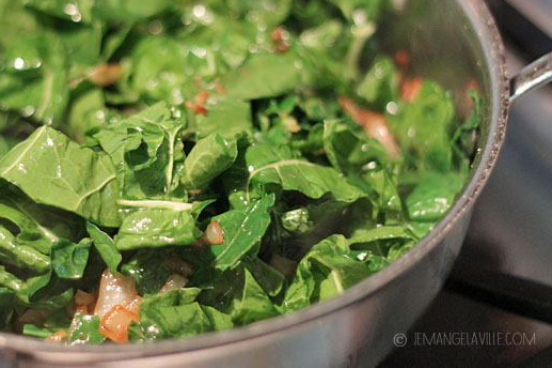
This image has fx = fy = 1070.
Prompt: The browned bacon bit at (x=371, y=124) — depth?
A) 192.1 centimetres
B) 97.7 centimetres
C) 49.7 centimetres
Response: C)

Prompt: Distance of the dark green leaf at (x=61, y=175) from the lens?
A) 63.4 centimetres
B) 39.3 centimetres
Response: B)

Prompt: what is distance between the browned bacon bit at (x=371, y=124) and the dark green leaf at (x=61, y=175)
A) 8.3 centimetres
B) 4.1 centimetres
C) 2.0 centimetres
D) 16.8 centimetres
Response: D)

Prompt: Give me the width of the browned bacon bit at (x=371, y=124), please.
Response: 1.1 centimetres

